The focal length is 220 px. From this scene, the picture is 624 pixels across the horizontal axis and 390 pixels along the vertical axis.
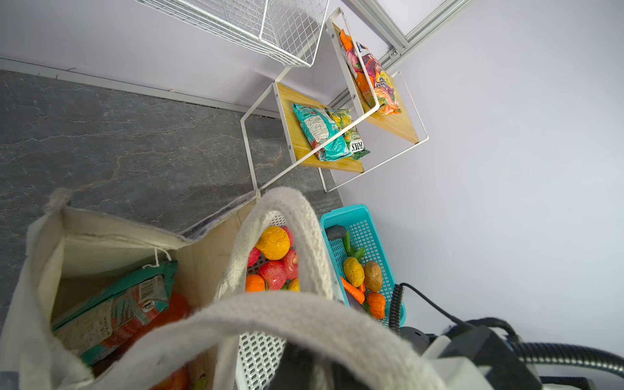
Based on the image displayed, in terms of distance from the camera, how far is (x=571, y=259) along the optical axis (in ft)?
1.72

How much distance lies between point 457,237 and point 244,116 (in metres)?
0.71

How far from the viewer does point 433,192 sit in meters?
0.69

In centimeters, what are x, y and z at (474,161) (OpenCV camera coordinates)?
(45.1, -8.1, 62.4)

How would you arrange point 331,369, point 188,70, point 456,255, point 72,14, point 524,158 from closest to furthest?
point 331,369, point 72,14, point 188,70, point 524,158, point 456,255

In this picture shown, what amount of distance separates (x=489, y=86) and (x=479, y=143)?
140mm

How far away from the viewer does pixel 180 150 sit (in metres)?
0.47

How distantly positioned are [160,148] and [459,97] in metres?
0.77

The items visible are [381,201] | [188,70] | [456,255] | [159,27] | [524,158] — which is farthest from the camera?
[381,201]

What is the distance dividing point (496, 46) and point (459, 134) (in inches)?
8.44

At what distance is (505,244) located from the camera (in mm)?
598

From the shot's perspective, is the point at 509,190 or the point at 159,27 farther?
the point at 509,190

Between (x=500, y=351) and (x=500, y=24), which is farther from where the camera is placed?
(x=500, y=24)

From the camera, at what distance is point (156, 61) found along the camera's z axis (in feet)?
1.46

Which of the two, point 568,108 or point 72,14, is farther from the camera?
point 568,108

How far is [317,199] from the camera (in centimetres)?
73.5

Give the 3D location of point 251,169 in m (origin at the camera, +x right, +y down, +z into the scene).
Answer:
(-0.170, -0.057, 0.581)

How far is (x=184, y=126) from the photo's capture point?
1.625ft

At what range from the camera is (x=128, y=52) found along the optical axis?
1.339 feet

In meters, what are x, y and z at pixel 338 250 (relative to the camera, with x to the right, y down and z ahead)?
(0.073, 0.177, 0.713)

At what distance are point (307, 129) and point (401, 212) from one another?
457 millimetres

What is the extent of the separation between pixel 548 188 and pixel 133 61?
3.157ft

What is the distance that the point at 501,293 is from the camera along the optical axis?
0.61m
